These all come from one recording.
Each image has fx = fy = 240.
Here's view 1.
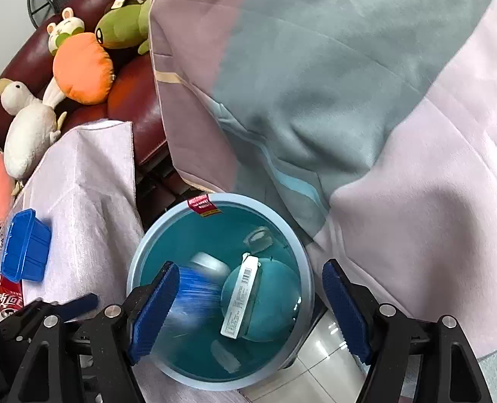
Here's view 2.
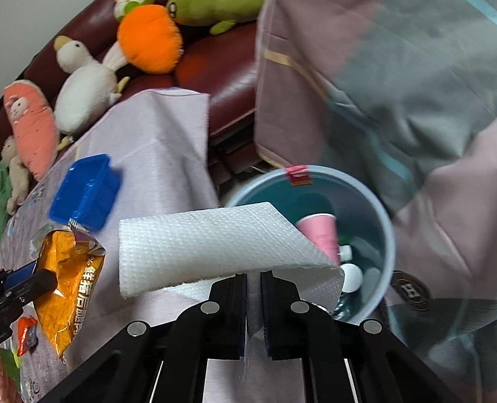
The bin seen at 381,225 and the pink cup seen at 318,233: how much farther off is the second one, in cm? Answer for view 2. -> 11.4 cm.
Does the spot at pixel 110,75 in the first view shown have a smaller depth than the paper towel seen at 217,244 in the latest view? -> No.
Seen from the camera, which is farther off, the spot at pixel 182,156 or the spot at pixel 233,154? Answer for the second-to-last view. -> The spot at pixel 182,156.
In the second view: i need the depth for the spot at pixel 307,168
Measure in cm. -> 31.0 cm.
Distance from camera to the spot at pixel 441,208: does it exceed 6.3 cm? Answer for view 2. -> Yes.
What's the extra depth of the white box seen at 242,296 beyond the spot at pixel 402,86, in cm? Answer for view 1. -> 20.0 cm.
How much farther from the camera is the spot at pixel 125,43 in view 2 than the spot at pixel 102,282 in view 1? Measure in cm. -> 40.3 cm.
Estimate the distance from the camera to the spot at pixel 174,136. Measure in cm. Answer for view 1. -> 34.5 cm.
